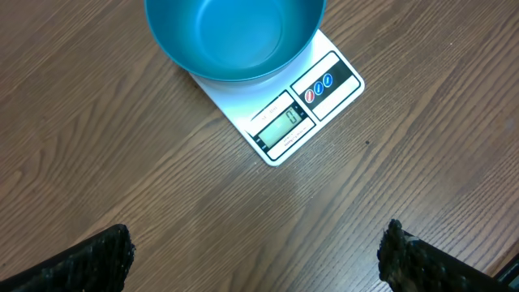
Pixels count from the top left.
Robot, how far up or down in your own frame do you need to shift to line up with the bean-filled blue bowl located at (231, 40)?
The bean-filled blue bowl is 4.9 centimetres up.

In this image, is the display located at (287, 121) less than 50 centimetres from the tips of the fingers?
Yep

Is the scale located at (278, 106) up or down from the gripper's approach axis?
Go down.

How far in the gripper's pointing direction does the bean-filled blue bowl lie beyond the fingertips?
The bean-filled blue bowl is 25.8 centimetres ahead.

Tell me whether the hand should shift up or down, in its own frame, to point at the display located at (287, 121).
Go down.

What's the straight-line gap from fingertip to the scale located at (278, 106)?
23.3 centimetres, roughly.

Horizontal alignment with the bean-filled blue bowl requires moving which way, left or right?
left

